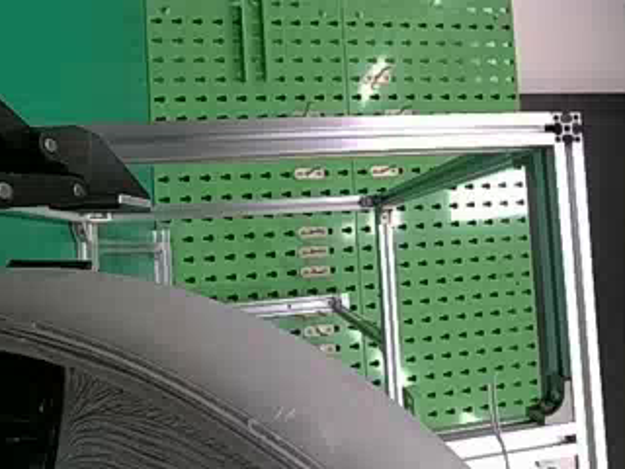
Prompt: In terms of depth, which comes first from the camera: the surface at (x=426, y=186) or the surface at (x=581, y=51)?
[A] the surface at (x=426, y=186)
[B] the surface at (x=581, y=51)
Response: A

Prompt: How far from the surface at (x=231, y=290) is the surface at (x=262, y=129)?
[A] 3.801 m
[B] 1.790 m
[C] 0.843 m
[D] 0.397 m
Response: C

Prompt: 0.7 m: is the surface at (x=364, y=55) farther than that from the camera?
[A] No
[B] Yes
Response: B

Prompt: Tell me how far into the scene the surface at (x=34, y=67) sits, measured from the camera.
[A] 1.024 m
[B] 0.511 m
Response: B

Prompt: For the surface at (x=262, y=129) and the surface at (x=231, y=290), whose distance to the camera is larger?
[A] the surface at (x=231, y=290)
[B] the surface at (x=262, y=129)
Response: A

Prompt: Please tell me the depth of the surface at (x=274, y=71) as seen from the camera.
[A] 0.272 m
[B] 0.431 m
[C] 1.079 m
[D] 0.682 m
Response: C

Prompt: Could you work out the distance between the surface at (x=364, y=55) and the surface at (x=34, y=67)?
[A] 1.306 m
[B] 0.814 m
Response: B

